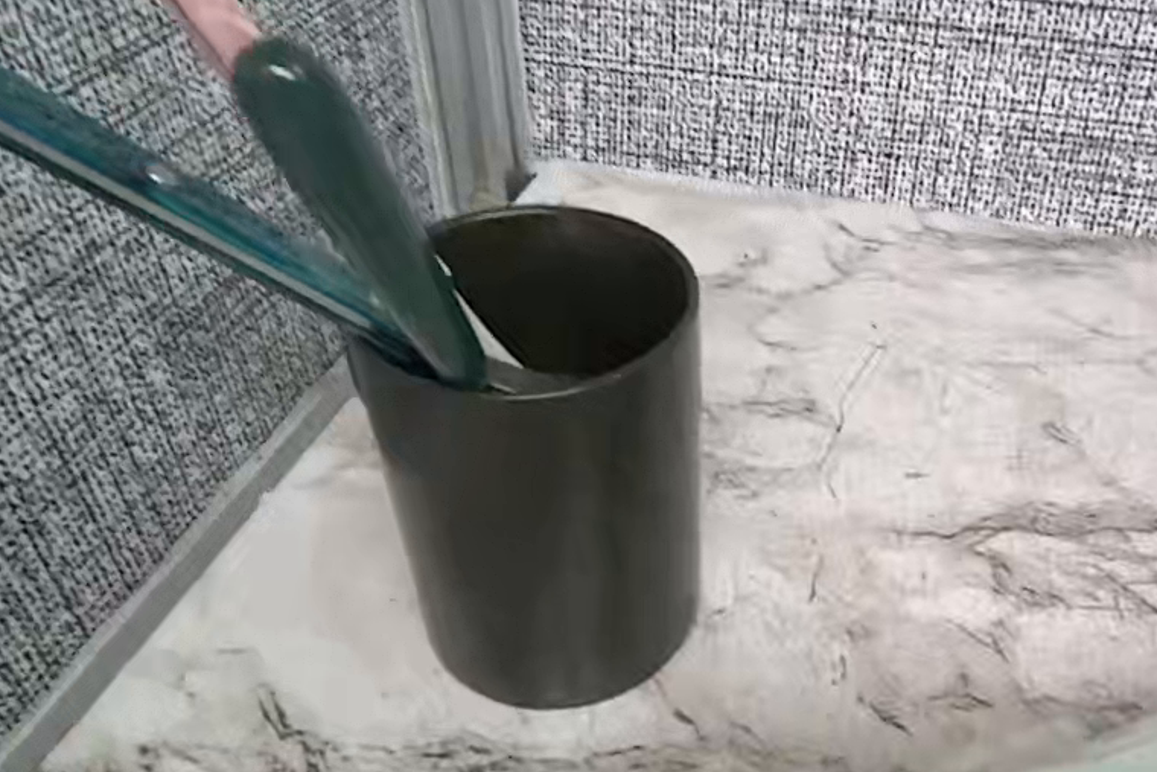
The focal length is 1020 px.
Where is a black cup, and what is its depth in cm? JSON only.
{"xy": [541, 486], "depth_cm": 22.4}
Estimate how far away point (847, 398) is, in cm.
37.5
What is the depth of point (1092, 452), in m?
0.35
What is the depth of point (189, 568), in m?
0.38
